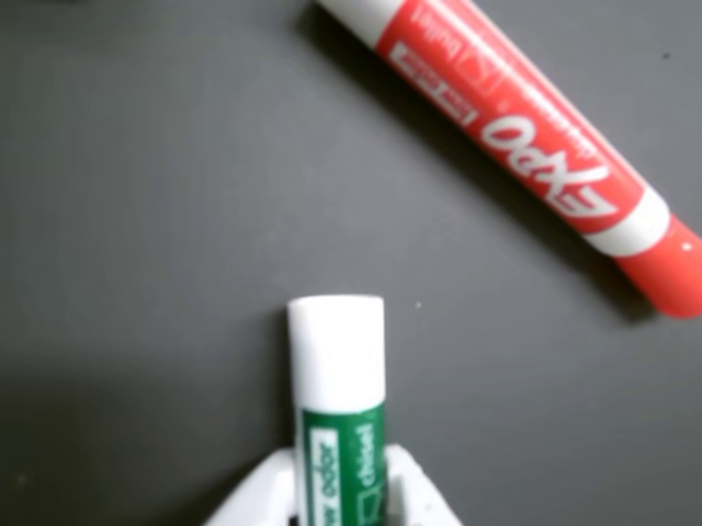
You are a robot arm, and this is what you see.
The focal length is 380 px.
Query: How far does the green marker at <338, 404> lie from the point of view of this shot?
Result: 77 millimeters or so.
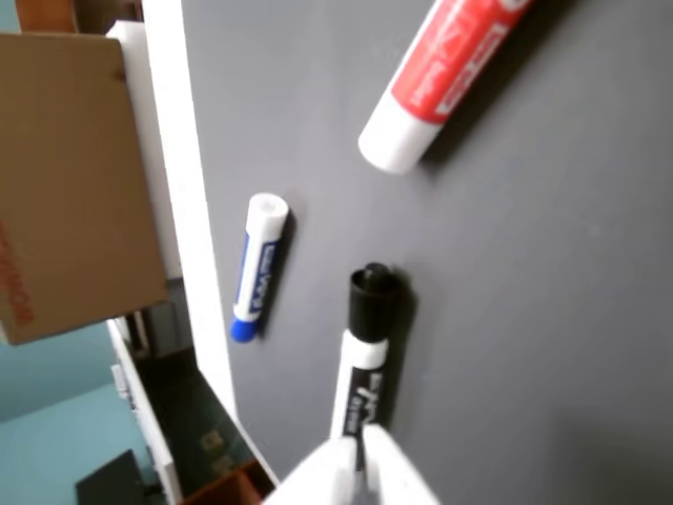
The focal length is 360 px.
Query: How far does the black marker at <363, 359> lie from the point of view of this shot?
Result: 151 millimeters or so.
